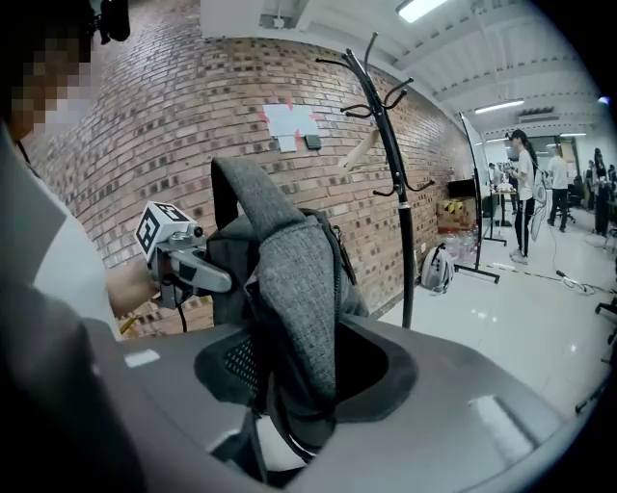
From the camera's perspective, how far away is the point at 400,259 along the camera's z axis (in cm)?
119.0

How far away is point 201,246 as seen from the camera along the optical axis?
21.9 centimetres

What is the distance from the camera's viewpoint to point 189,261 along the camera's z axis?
0.486 feet

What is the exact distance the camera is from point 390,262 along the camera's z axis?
44.61 inches

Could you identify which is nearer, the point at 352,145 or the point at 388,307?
the point at 352,145

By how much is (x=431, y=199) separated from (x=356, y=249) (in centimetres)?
127.1

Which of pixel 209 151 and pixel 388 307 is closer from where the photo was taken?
pixel 209 151

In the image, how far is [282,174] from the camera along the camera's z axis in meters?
0.707

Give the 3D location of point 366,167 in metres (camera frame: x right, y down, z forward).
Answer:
(0.405, -0.538, 0.909)

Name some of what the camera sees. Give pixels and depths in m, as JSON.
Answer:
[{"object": "coat rack", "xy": [395, 164], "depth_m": 0.454}]

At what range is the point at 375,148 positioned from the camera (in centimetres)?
92.5

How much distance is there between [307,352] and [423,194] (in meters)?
1.789

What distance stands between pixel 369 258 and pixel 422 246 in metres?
0.851

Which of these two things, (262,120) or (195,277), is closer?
(195,277)

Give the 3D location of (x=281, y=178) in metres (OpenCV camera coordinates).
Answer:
(-0.144, -0.337, 0.706)

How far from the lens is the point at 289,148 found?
698 millimetres

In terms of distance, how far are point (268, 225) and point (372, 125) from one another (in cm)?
132.4

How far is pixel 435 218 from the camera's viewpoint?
55.73 inches
